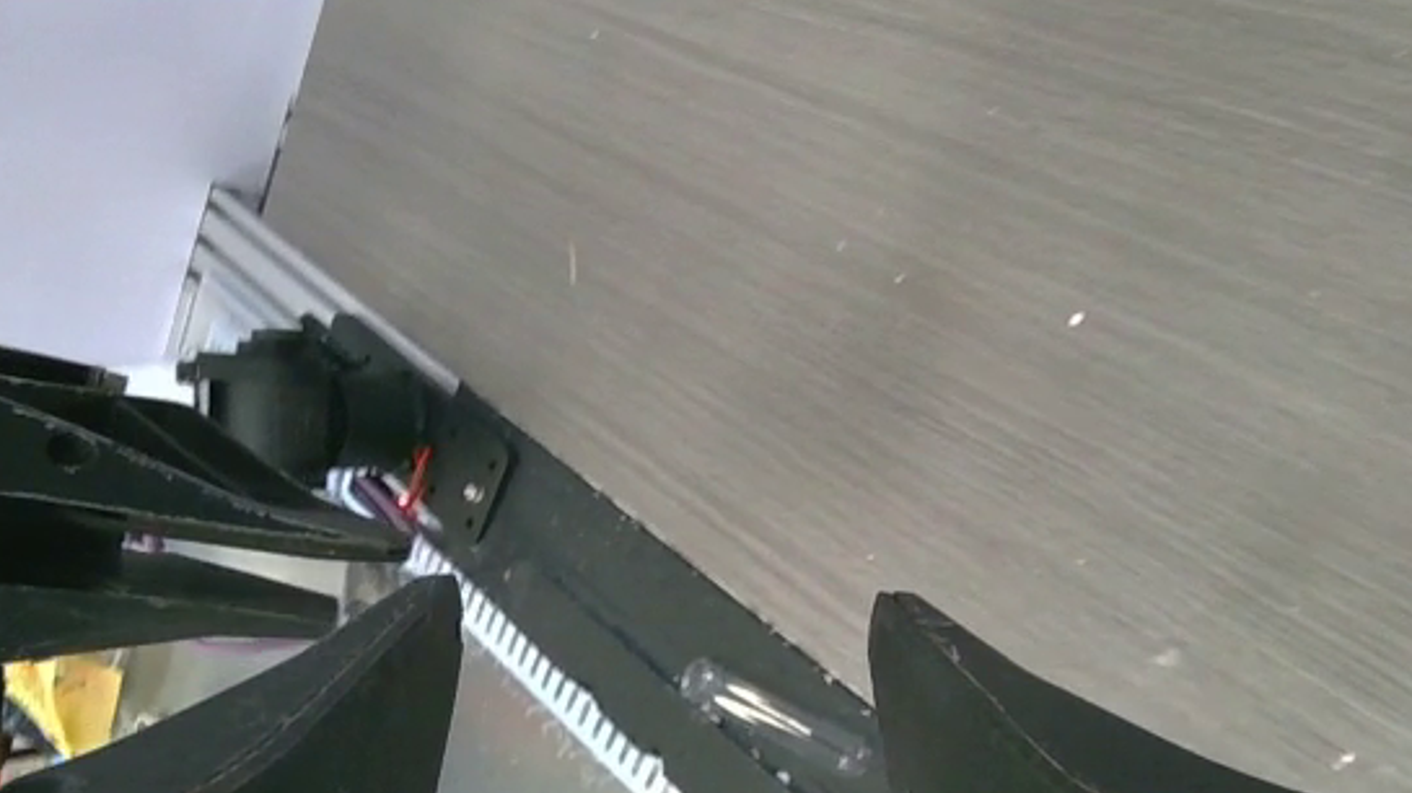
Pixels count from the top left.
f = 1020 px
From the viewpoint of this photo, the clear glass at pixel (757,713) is 498 millimetres away.
